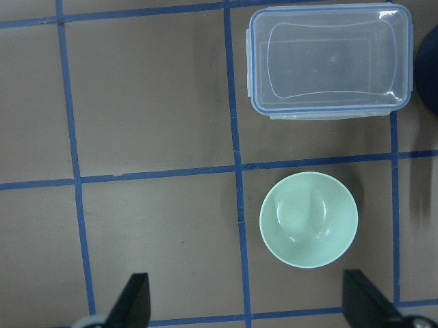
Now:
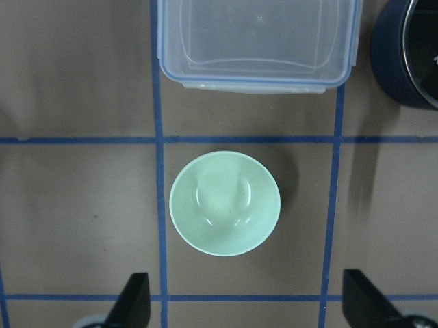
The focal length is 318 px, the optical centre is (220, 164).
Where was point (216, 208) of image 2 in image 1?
[293, 226]
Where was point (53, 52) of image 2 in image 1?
[145, 99]
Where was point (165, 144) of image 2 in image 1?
[243, 171]
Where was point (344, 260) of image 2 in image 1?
[412, 266]
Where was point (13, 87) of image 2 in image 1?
[109, 131]
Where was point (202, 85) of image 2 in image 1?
[285, 116]
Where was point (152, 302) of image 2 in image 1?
[237, 321]
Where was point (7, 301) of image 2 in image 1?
out of view
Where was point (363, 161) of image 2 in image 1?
[420, 173]
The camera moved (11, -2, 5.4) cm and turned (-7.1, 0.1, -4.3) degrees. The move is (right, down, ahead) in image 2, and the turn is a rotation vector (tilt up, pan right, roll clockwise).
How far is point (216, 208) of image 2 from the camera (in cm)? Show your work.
Same point in image 1: (293, 226)
Lens distortion: small
With the camera's turn undone = (293, 226) rotated by (7.1, -0.1, 4.3) degrees = (288, 191)
Parallax in x = 288 − 216 = 72 px
Pixels from centre = 288 − 220 = 68 px
Depth = (focal length × move right − pixels from centre × move ahead) / parallax = (318 × 11 − 68 × 5.4) / 72 = (3498 − 367.2) / 72 = 3130.8 / 72 = 43.5 cm
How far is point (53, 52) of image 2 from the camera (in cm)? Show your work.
Same point in image 1: (145, 99)
Lens distortion: small
With the camera's turn undone = (145, 99) rotated by (7.1, -0.1, 4.3) degrees = (149, 51)
Parallax in x = 149 − 53 = 96 px
Pixels from centre = 149 − 220 = -71 px
Depth = (focal length × move right − pixels from centre × move ahead) / parallax = (318 × 11 − (-71) × 5.4) / 96 = (3498 − (-383.4)) / 96 = 3881.4 / 96 = 40.4 cm
